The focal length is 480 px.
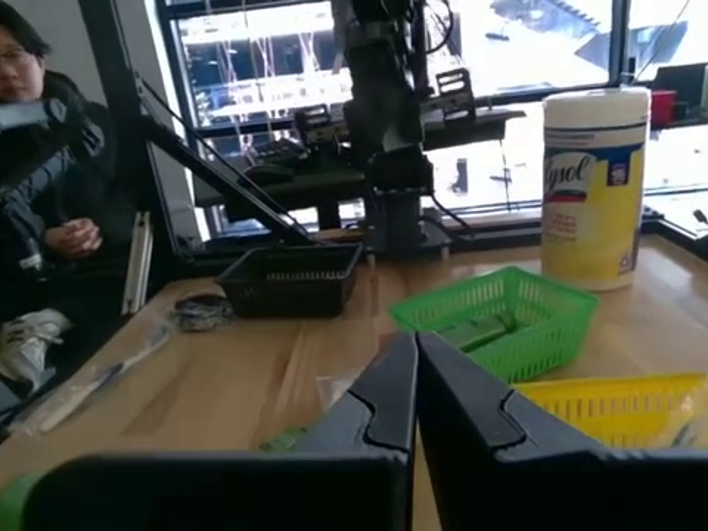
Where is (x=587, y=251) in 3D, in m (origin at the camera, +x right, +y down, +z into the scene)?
(0.254, -0.015, 0.509)

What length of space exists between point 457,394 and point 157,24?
3607 mm

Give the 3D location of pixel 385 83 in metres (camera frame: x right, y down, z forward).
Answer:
(0.032, -0.180, 0.474)

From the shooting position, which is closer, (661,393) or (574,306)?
(661,393)

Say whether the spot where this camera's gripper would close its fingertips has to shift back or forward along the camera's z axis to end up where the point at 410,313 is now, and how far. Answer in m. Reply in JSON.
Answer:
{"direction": "forward", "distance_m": 0.327}

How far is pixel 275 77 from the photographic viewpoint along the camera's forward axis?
3.25m

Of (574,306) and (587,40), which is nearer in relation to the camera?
(574,306)

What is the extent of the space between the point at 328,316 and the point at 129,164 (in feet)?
1.18

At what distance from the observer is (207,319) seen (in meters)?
0.57

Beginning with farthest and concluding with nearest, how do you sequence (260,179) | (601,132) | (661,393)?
(260,179) → (601,132) → (661,393)

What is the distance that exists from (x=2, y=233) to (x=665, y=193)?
11.788 ft

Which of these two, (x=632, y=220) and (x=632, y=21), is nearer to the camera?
(x=632, y=220)

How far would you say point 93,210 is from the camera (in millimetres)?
1464

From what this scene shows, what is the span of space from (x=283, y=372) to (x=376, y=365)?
15.11 inches

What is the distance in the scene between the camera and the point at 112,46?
0.62 m

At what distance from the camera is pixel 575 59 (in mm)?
3216

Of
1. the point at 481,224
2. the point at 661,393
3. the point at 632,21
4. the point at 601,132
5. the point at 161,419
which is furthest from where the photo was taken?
the point at 632,21

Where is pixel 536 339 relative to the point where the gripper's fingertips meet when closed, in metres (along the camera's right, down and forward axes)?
(0.129, 0.040, 0.265)

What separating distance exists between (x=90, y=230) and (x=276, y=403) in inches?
48.81

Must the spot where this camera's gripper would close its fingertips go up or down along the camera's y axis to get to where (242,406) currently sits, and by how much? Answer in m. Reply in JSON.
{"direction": "down", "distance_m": 0.101}

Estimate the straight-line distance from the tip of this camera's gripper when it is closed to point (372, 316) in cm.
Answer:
43.3

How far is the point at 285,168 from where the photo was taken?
1.05 metres

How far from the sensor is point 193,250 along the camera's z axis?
2.491 ft

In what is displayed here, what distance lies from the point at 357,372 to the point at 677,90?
2369 mm

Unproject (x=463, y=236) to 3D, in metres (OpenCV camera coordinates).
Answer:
(0.163, -0.042, 0.703)

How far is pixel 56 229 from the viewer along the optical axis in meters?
1.36

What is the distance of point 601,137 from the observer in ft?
1.53
